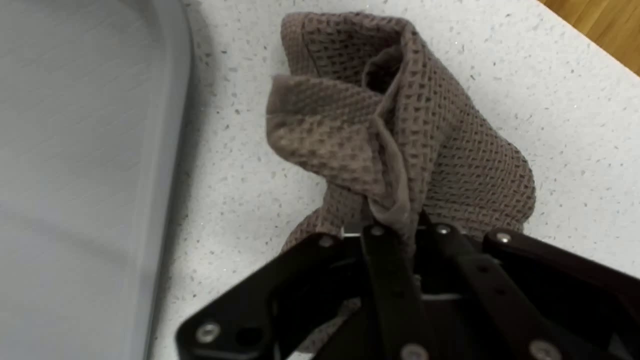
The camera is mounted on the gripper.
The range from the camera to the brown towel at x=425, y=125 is 13.0 centimetres.
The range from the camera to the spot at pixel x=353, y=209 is 14.5 centimetres.
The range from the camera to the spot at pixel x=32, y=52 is 17.4 centimetres.
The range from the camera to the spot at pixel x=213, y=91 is 19.3 centimetres.
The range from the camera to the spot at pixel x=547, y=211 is 24.4 centimetres.
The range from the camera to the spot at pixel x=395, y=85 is 13.4 centimetres.
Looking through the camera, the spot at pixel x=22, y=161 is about 18.9 centimetres away.
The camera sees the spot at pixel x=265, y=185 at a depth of 21.3 centimetres.
